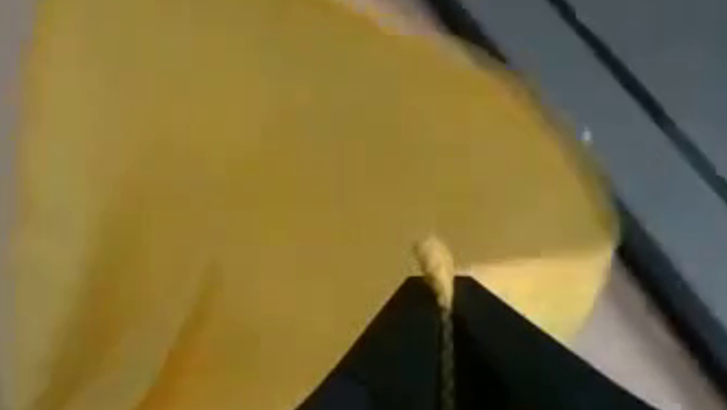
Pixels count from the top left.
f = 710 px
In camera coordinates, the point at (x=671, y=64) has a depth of 85 inches.
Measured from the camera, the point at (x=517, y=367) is 3 inches away.
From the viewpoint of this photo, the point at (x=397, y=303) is 4 inches away.
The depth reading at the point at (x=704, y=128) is 79 inches.
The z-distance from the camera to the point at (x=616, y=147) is 73 inches.
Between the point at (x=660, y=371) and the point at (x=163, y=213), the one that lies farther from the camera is the point at (x=660, y=371).
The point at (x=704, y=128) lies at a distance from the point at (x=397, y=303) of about 85 inches.
